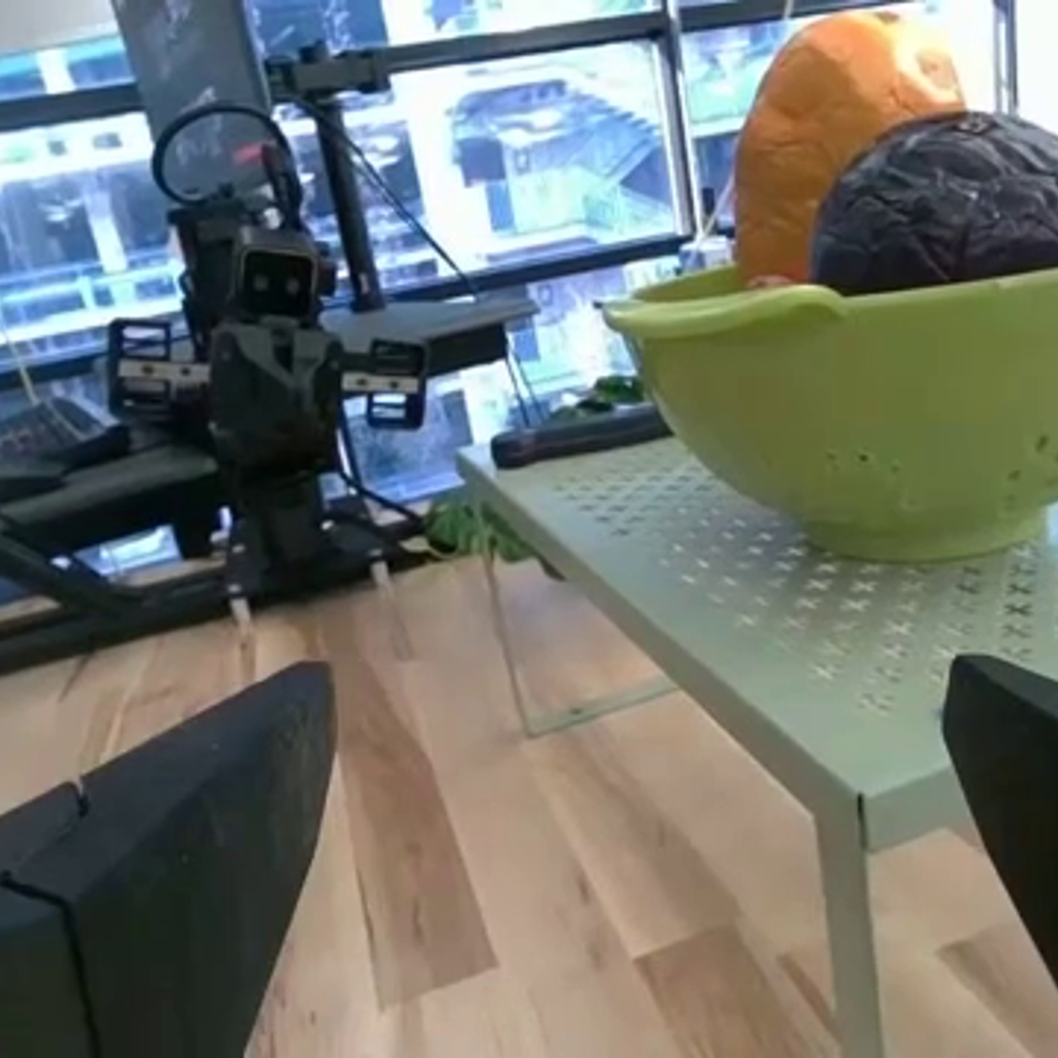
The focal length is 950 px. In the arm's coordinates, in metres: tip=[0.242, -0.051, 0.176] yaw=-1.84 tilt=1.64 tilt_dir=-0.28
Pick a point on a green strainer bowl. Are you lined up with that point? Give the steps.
Green strainer bowl: at (933, 415)
Going straight down, the gripper lands: below the picture
Error right in the picture ≈ 0.064 m
Error up in the picture ≈ 0.087 m
Picture right, in the arm's axes = (cos(yaw), sin(yaw)) = (cos(-1.84), sin(-1.84)) = (-0.266, -0.964)
Picture up, in the arm's axes = (-sin(yaw), cos(yaw)) = (0.964, -0.266)
Move = error right * picture right + error up * picture up = 0.064 * (-0.266, -0.964) + 0.087 * (0.964, -0.266) = (0.067, -0.085) m
New position = tip + move = (0.242, -0.051) + (0.067, -0.085) = (0.309, -0.136) m
Distance to move = sqrt(0.067^2 + (-0.085)^2) = 0.108 m
Lined up (within 0.02 m)? 0.108 >= 0.02, so no
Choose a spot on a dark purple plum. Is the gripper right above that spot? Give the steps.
Dark purple plum: at (962, 189)
Going straight down, the gripper lands: below the picture
Error right in the picture ≈ 0.073 m
Error up in the picture ≈ 0.088 m
Picture right, in the arm's axes = (cos(yaw), sin(yaw)) = (cos(-1.84), sin(-1.84)) = (-0.266, -0.964)
Picture up, in the arm's axes = (-sin(yaw), cos(yaw)) = (0.964, -0.266)
Move = error right * picture right + error up * picture up = 0.073 * (-0.266, -0.964) + 0.088 * (0.964, -0.266) = (0.065, -0.094) m
New position = tip + move = (0.242, -0.051) + (0.065, -0.094) = (0.307, -0.145) m
Distance to move = sqrt(0.065^2 + (-0.094)^2) = 0.114 m
Lined up (within 0.02 m)? 0.114 >= 0.02, so no
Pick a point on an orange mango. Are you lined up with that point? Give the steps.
Orange mango: at (844, 104)
Going straight down, the gripper lands: below the picture
Error right in the picture ≈ 0.071 m
Error up in the picture ≈ 0.151 m
Picture right, in the arm's axes = (cos(yaw), sin(yaw)) = (cos(-1.84), sin(-1.84)) = (-0.266, -0.964)
Picture up, in the arm's axes = (-sin(yaw), cos(yaw)) = (0.964, -0.266)
Move = error right * picture right + error up * picture up = 0.071 * (-0.266, -0.964) + 0.151 * (0.964, -0.266) = (0.127, -0.109) m
New position = tip + move = (0.242, -0.051) + (0.127, -0.109) = (0.369, -0.160) m
Distance to move = sqrt(0.127^2 + (-0.109)^2) = 0.167 m
Lined up (within 0.02 m)? 0.167 >= 0.02, so no
